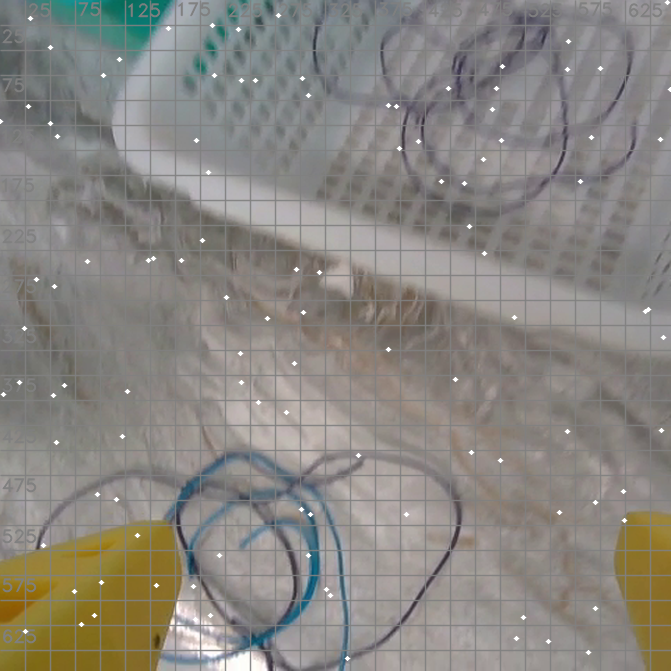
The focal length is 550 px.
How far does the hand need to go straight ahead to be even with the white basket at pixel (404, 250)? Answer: 109mm
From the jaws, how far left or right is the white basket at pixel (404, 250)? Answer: Right by 4mm
